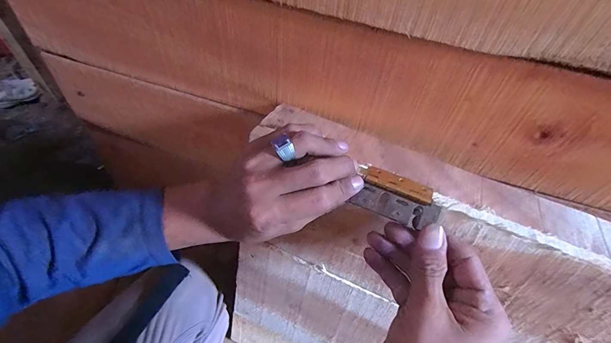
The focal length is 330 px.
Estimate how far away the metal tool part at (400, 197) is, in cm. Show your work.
Endpoints: (358, 173), (441, 208)
Real size ~ 6.8 cm
Apparent size = sqrt((441 - 358)**2 + (208 - 173)**2) = 90 px
Depth = focal length * real size / apparent size = 330 * 6.8 / 90 = 24.9 cm
